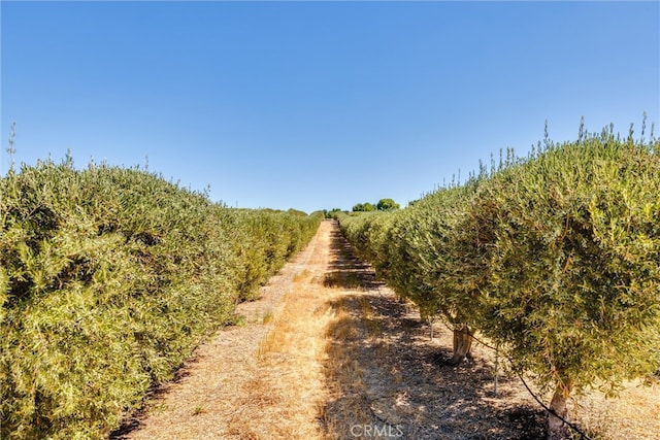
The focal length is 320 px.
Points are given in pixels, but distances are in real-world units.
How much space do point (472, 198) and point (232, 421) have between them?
6.74 meters

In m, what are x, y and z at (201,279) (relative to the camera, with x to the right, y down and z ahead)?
(-2.98, 1.39, 7.42)

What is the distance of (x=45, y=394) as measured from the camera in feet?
12.7

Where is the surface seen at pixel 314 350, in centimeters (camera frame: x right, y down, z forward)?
(-48, 396, 965)

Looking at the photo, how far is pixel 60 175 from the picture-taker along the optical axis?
16.8 ft

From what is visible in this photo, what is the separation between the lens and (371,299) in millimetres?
16453

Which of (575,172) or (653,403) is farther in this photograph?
(653,403)

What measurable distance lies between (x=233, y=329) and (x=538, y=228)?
10701mm

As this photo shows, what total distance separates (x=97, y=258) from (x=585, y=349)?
273 inches

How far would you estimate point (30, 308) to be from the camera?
12.9 ft

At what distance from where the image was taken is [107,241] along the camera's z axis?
484 cm

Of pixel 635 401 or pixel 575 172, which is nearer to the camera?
pixel 575 172

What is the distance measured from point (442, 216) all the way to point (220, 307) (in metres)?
6.54

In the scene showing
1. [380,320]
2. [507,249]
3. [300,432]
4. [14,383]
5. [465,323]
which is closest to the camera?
[14,383]

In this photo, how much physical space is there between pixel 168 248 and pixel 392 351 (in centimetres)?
705

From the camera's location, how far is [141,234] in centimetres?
597

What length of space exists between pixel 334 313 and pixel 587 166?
10497 millimetres

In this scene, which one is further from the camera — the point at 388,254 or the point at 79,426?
the point at 388,254

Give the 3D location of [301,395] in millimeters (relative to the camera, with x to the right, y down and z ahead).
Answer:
(-631, 3901, 7102)

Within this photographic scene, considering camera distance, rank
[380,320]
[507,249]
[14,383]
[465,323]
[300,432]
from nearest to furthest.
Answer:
[14,383] → [507,249] → [300,432] → [465,323] → [380,320]

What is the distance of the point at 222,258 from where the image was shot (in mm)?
8984

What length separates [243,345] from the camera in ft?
33.6

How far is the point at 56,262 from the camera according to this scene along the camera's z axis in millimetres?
4094
